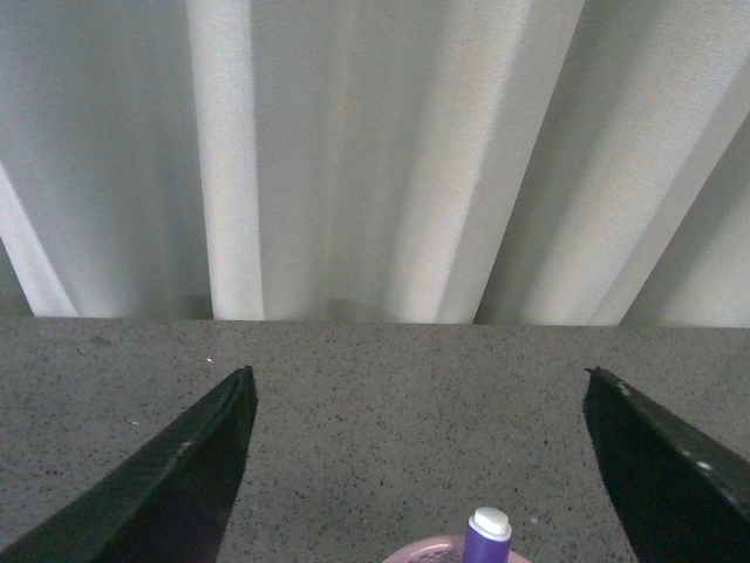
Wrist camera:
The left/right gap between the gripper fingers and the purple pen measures 0.029 meters right.
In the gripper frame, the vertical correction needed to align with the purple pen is 0.077 meters down.
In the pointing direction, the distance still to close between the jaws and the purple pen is 0.015 meters.
